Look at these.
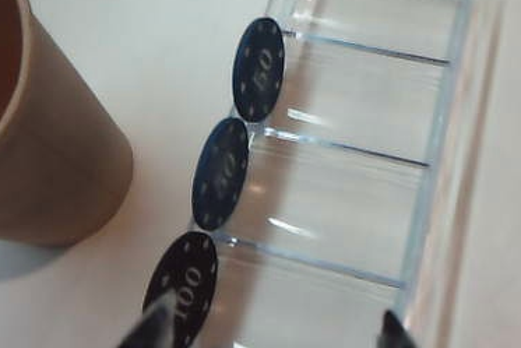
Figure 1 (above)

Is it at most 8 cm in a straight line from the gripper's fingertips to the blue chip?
nope
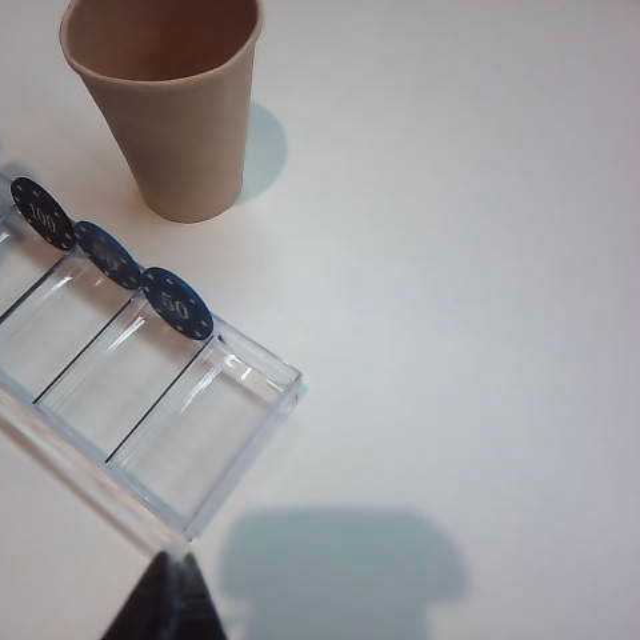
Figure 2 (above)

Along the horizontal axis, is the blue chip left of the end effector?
yep
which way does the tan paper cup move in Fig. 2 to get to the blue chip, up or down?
down
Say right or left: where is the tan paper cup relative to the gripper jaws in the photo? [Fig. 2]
left
